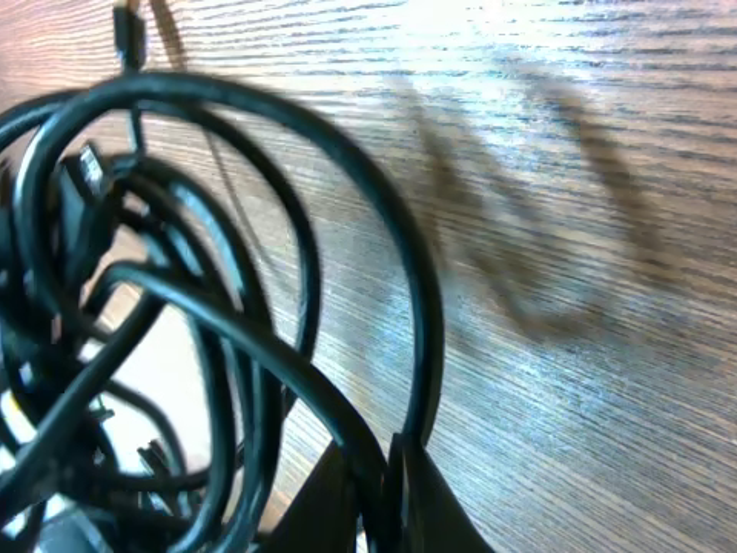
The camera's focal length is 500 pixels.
the spot at pixel (284,60) camera depth (cm)	15.8
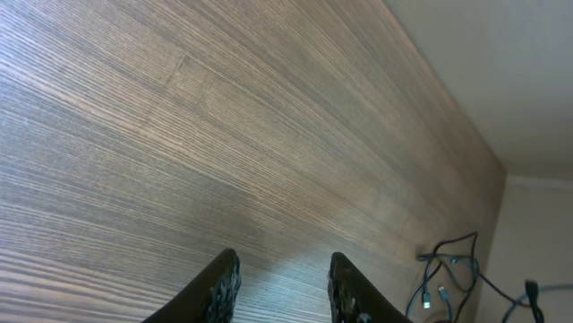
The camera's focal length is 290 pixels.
the spot at pixel (347,120) camera depth (cm)	44.5
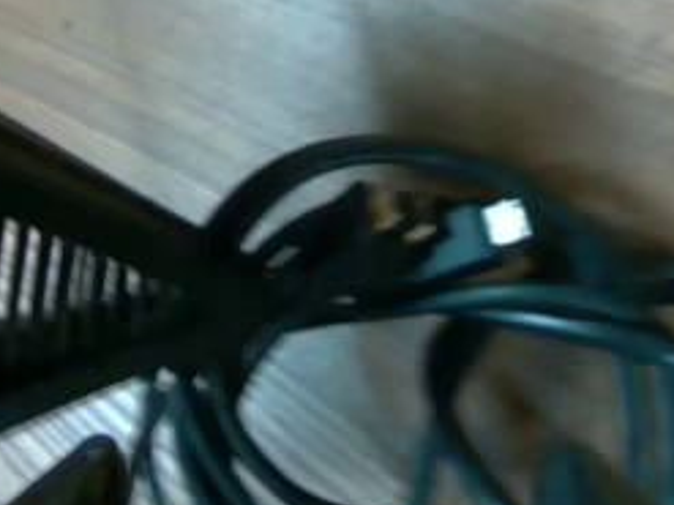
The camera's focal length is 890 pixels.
the spot at pixel (1,17) camera depth (cm)	33.8
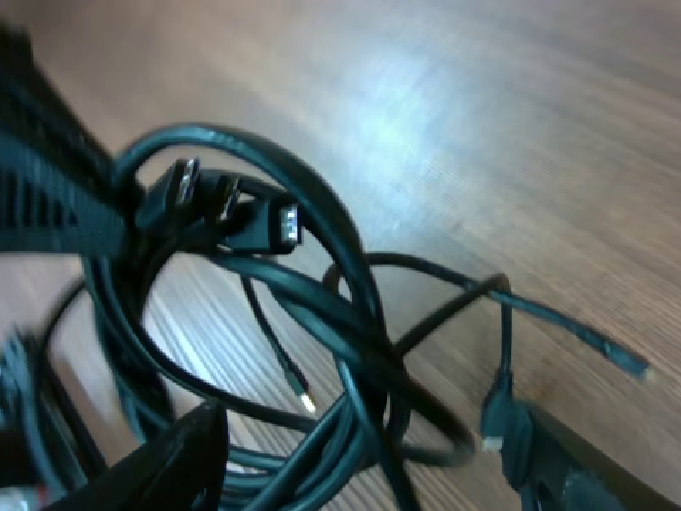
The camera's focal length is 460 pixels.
the spot at pixel (549,301) camera depth (cm)	28.4
